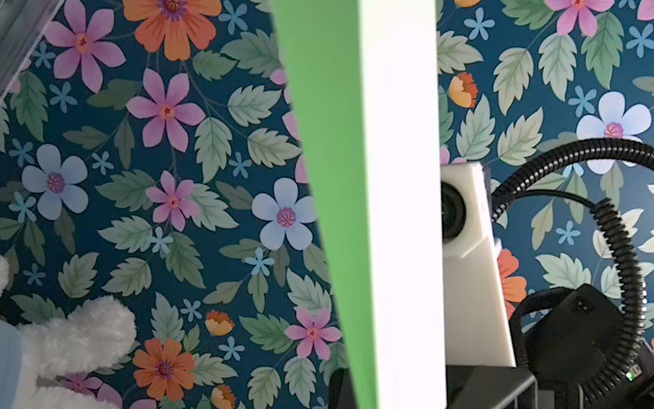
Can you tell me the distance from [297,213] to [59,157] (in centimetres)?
31.5

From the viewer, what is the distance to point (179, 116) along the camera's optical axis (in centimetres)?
69.8

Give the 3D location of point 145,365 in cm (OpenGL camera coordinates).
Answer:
(-25.3, -21.8, -73.1)

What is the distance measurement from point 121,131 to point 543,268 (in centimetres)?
56.6

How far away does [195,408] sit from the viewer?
2.371 feet

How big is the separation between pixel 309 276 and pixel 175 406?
0.270 m

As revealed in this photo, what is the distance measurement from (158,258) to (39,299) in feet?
0.601

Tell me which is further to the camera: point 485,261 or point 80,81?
point 80,81

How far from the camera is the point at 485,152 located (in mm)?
627

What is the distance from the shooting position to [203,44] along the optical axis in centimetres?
68.6

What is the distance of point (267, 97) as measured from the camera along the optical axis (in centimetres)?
67.4

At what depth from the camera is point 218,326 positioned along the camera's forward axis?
0.708m

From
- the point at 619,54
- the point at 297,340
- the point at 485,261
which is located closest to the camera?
the point at 485,261

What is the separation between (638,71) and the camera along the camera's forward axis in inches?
23.15

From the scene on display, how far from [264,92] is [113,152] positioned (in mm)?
212

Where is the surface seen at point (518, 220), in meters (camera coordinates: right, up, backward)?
(0.245, -0.019, -0.624)

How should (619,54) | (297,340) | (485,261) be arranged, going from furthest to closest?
(297,340) > (619,54) > (485,261)

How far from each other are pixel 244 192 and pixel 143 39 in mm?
206

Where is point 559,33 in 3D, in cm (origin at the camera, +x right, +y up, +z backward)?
(27.7, 18.7, -60.5)

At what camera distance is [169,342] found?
2.370ft

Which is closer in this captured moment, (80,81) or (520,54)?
(520,54)

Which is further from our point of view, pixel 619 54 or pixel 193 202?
pixel 193 202

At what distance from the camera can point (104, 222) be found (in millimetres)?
727
